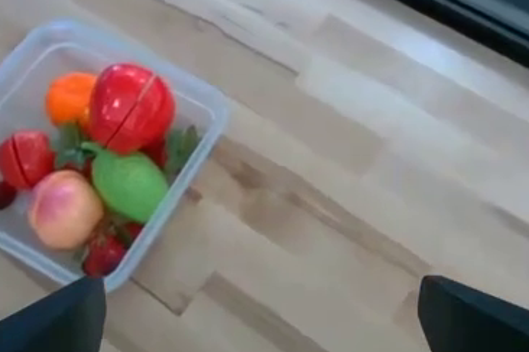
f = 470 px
1. To set a cup down right next to the produce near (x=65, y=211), which side of the image should it go on, right or left?
left
2. Viewing this photo on a small screen that starts at the top and scrolls down, which of the produce or the red toy apple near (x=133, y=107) comes into view first?
the red toy apple
3. In a top-to-bottom list of what's in the photo, would the produce be placed ahead of the red toy apple?
no
